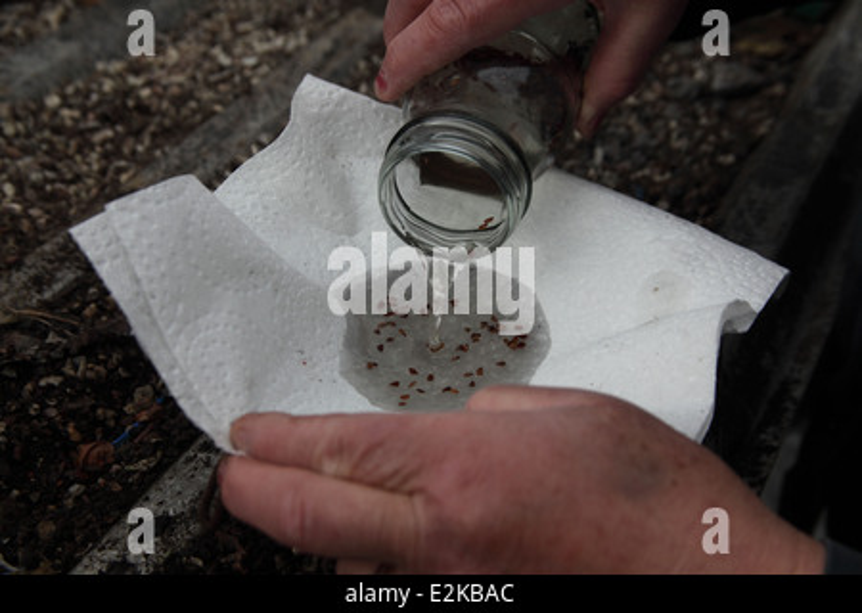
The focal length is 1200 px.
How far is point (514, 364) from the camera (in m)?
0.38
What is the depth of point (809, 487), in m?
0.46
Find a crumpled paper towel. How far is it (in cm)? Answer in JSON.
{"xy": [315, 359], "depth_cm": 37.1}
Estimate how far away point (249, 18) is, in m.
0.56
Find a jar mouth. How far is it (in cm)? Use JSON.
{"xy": [453, 182], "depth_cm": 40.4}
